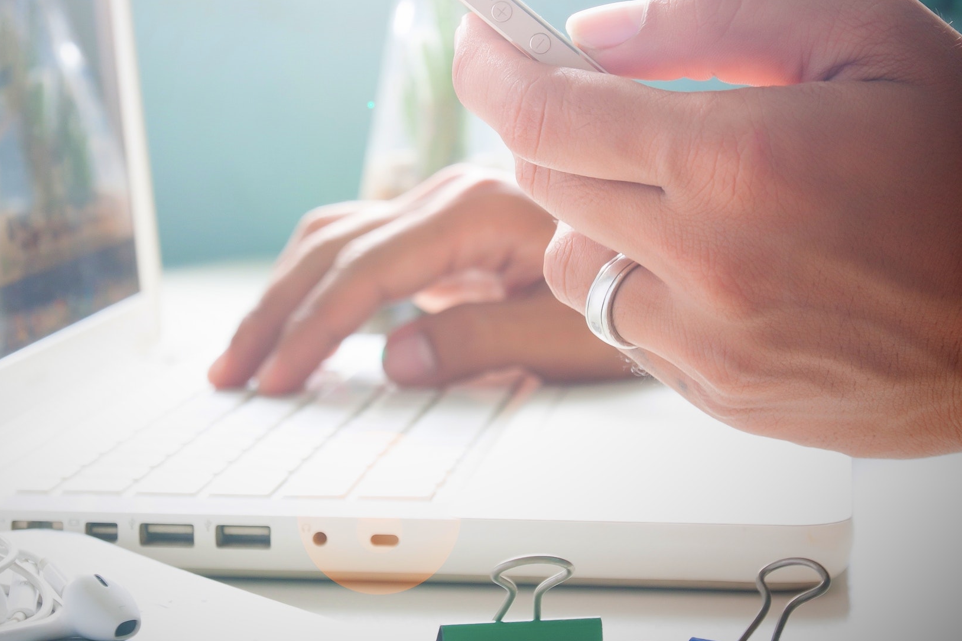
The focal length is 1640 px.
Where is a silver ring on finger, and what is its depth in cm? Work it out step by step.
Pixel: (606, 299)
Edge pixels: (604, 341), (619, 251)
Span in pixels = √((619 − 604)² + (341 − 251)²) = 91 px
Actual span ≈ 2.0 cm
Depth = focal length × actual span ÷ span in pixels = 1640 × 2.0 ÷ 91 = 36.0 cm
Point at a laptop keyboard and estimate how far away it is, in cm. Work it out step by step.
Pixel: (273, 443)
Edge pixels: (14, 468), (489, 422)
Span in pixels = √((489 − 14)² + (468 − 422)²) = 477 px
Actual span ≈ 12.6 cm
Depth = focal length × actual span ÷ span in pixels = 1640 × 12.6 ÷ 477 = 43.3 cm
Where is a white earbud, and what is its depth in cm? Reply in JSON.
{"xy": [72, 620], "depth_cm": 31.0}
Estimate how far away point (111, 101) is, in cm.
57.1
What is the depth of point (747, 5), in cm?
33.3
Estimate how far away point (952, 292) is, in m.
0.325
